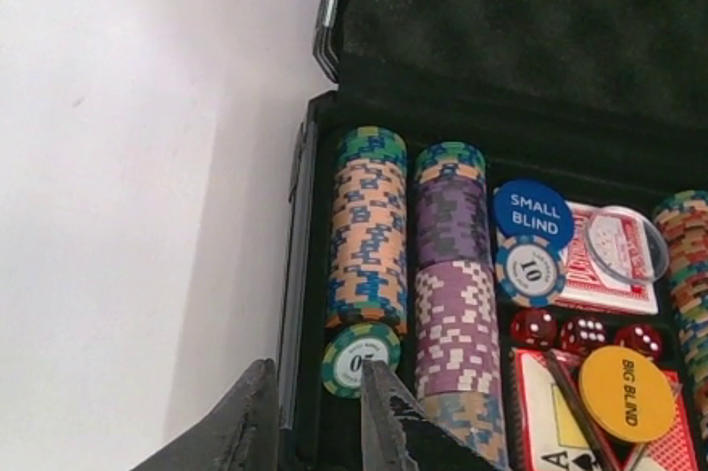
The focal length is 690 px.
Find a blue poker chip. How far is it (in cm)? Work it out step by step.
Position in the image: (529, 204)
Edge pixels: (494, 199), (573, 225)
Apparent span = √((573 - 494)² + (225 - 199)²) = 83 px
Physical span ≈ 4.7 cm
Depth = focal length · physical span / apparent span = 690 · 4.7 / 83 = 39.1 cm
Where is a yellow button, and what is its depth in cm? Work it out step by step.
Position in the image: (623, 384)
Edge pixels: (588, 356), (665, 432)
Apparent span = √((665 - 588)² + (432 - 356)²) = 108 px
Physical span ≈ 4.8 cm
Depth = focal length · physical span / apparent span = 690 · 4.8 / 108 = 30.7 cm
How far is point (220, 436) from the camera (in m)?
0.100
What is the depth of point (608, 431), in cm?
31.4
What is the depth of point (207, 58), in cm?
42.2
